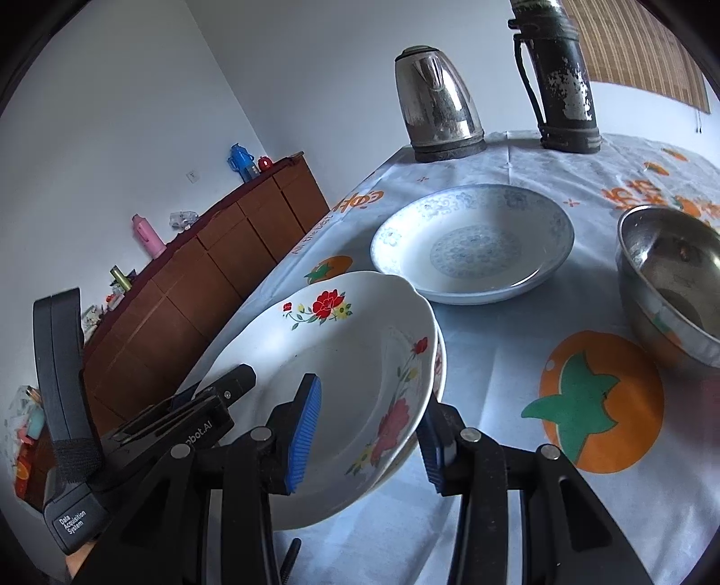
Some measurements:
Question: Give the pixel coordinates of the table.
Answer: (495, 360)

